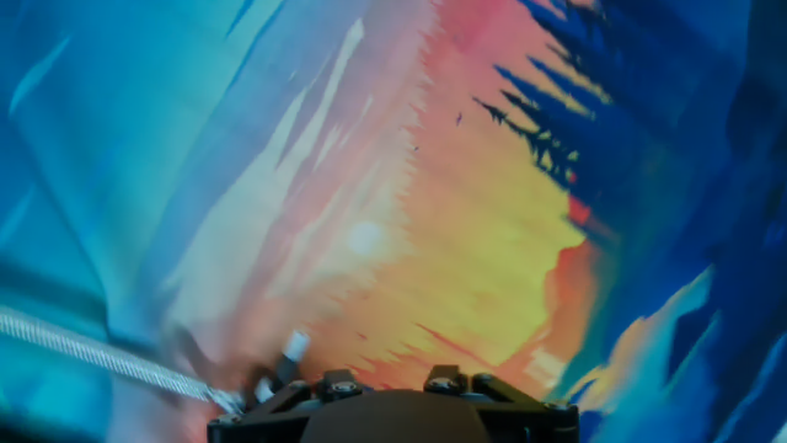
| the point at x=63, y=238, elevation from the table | 0 millimetres |
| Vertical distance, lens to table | 345 millimetres |
